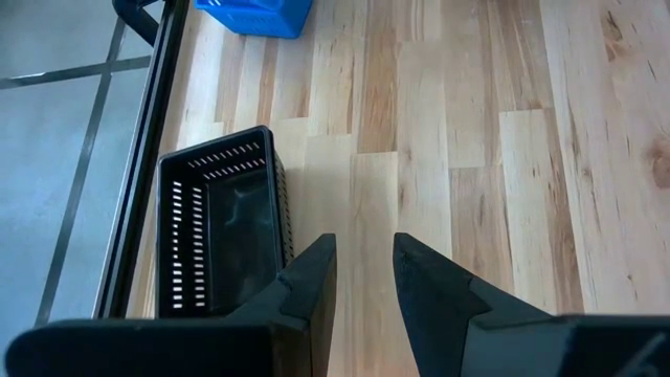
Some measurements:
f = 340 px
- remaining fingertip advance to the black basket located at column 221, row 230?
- Roughly 19.5 cm
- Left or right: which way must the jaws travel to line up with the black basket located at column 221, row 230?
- Left
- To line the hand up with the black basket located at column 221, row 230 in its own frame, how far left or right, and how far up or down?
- Left: 12.2 cm, then down: 9.0 cm
